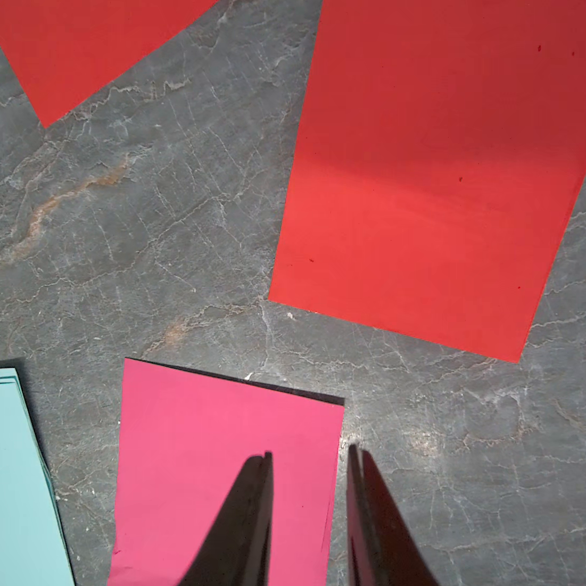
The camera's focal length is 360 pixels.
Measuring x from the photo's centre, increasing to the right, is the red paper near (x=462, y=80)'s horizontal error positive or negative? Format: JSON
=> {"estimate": "positive"}
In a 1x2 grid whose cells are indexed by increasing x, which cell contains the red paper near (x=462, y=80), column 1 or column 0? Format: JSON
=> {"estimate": "column 1"}
